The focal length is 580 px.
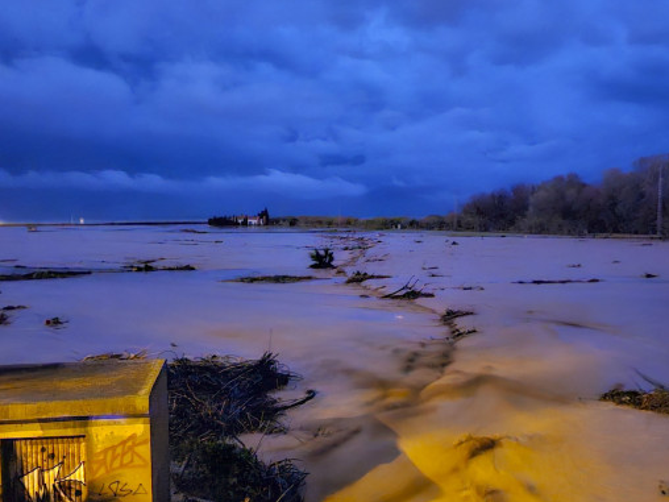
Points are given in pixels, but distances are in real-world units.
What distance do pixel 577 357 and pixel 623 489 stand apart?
4416 millimetres

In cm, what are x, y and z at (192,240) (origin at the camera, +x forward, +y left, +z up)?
(6937, 1714, 117)

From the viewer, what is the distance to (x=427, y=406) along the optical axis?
6855mm

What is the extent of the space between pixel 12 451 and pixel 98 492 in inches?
22.0

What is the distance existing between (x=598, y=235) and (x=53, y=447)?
159 ft

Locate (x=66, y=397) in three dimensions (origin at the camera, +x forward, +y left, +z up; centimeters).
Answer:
(335, 160, -88)

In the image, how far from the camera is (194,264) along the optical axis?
33.1 m

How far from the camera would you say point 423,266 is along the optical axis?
26.5 m

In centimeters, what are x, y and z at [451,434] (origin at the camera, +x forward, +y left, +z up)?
(598, -118, -188)

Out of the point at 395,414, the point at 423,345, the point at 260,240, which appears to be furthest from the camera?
the point at 260,240

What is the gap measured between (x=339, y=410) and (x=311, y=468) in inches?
62.3

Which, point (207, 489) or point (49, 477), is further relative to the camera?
point (207, 489)

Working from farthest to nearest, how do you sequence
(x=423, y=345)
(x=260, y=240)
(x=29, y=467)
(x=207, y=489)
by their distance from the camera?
(x=260, y=240), (x=423, y=345), (x=207, y=489), (x=29, y=467)

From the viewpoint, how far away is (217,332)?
1177 centimetres

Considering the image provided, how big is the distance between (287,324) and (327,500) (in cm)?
797

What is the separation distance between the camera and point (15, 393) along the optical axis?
3.48 meters

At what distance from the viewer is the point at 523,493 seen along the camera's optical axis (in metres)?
4.60

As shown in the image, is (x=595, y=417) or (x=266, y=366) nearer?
(x=595, y=417)

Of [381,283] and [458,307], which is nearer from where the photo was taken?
[458,307]

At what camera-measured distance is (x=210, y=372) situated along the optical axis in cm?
719

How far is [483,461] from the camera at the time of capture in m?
5.24

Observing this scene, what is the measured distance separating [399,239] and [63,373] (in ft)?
155

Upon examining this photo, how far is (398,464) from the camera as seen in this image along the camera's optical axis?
5.26 metres
